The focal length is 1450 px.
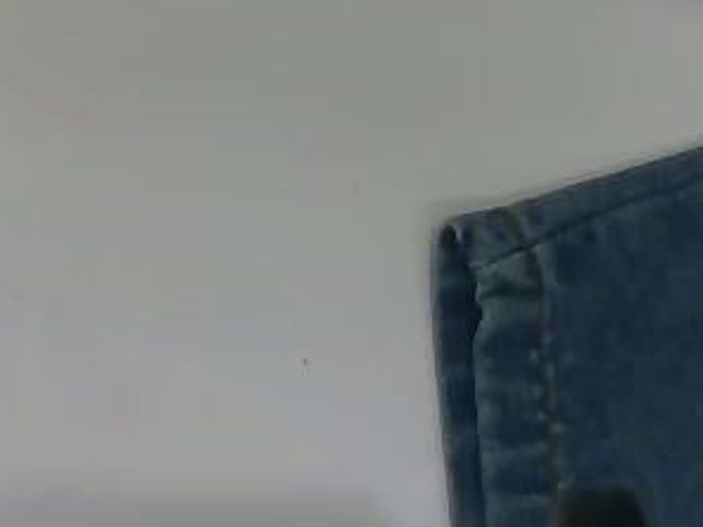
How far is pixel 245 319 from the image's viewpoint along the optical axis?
294 mm

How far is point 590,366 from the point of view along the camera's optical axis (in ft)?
0.956

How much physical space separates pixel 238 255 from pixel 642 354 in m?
0.085

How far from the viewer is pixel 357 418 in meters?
0.294

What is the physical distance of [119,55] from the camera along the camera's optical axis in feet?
0.970

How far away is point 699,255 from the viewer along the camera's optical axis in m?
0.299

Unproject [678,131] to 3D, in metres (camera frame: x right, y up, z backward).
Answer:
(0.069, 0.028, -0.303)

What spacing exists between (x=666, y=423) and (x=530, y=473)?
3.0cm

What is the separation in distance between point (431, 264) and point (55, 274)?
0.074 m

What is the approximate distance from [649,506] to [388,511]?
2.07 inches

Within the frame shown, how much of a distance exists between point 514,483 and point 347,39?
3.81 inches

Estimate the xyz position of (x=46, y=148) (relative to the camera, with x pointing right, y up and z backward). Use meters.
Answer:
(-0.060, 0.023, -0.294)

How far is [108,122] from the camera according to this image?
0.967 ft

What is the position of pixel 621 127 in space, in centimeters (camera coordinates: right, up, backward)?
(5.6, 2.9, -30.2)

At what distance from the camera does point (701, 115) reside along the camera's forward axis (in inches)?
11.96

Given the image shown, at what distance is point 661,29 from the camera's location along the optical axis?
305mm

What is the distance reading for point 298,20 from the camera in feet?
0.982
